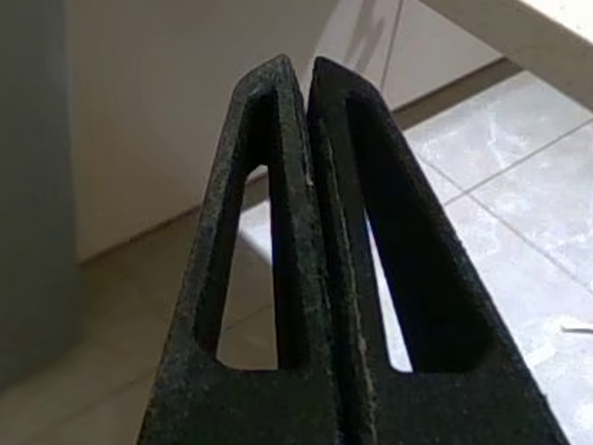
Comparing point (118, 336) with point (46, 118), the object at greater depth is point (118, 336).
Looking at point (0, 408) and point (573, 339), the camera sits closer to point (0, 408).
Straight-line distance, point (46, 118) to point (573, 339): 86 centimetres.
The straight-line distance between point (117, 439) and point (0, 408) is 16 centimetres.
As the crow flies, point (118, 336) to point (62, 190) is 33 centimetres.
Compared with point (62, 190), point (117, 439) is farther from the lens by 16 centimetres.
